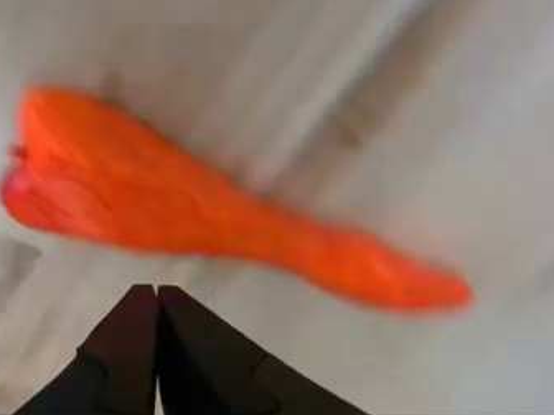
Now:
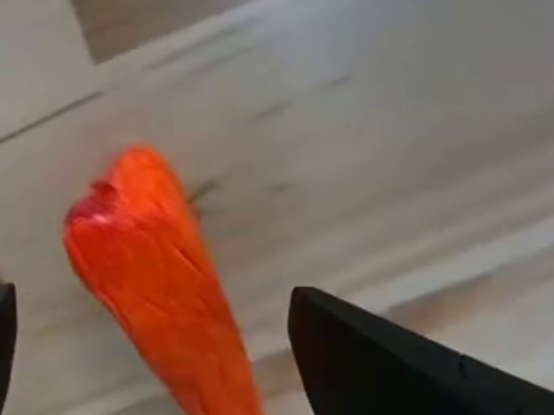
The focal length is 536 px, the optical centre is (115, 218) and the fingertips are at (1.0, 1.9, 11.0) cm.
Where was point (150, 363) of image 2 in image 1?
[156, 250]
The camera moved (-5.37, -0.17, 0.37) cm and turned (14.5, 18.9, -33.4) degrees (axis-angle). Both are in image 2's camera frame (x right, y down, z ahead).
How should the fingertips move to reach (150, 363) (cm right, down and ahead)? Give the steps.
Match in image 1: (156, 250)
Lens distortion: small
Corrected for the turn = (156, 250) rotated by (-14.5, -18.9, 33.4) degrees = (-86, 354)
Disparity in x = -86 − 150 = -236 px
Pixels from centre = -86 − 115 = -201 px
Depth = (focal length × move right − pixels from centre × move ahead) / disparity = (536 × (-5.37) − (-201) × 0.37) / (-236) = (-2878.32 − (-74.37)) / (-236) = -2803.95 / (-236) = 11.9 cm
Right of the camera = (x − centre x) × depth / focal length = (150 − 115) × 11.9 / 536 = 0.8 cm
Down from the camera = (y − centre y) × depth / focal length = (363 − 218) × 11.9 / 536 = 3.2 cm
Offset = (right, down, depth) − fingertips = (0.8, 3.2, 11.9) − (1.0, 1.9, 11.0) = (-0.2, 1.3, 0.9) cm
Is that point where the fingertips would close? maybe
